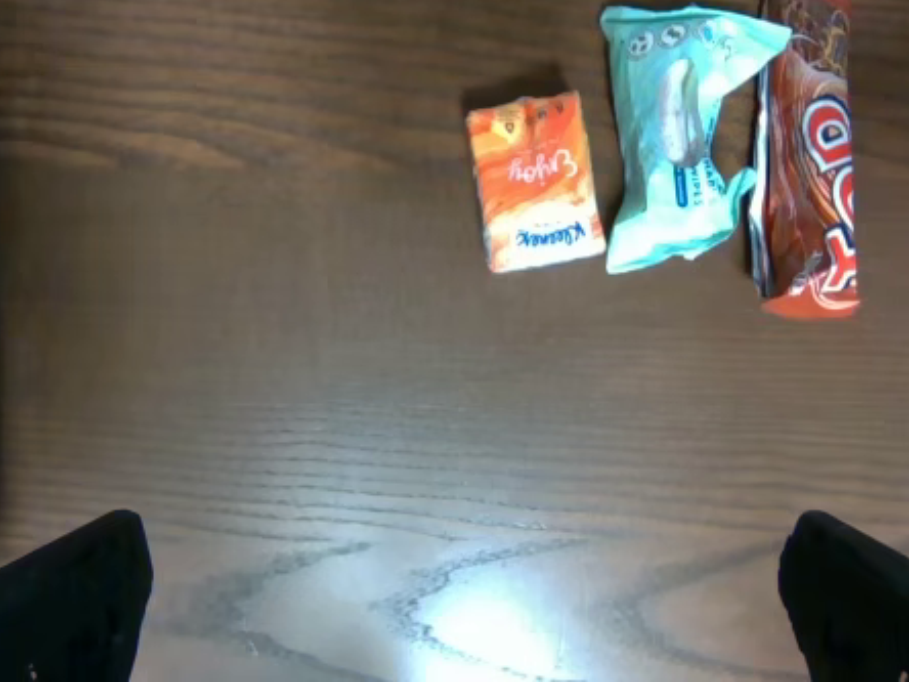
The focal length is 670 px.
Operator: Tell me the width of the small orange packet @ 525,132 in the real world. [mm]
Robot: roughly 49 millimetres
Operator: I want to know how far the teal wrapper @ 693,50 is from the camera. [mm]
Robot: roughly 284 millimetres
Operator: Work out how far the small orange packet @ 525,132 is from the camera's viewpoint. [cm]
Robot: roughly 29.5 centimetres
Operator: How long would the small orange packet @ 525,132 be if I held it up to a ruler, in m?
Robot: roughly 0.075 metres
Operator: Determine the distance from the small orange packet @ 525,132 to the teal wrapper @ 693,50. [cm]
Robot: roughly 7.9 centimetres
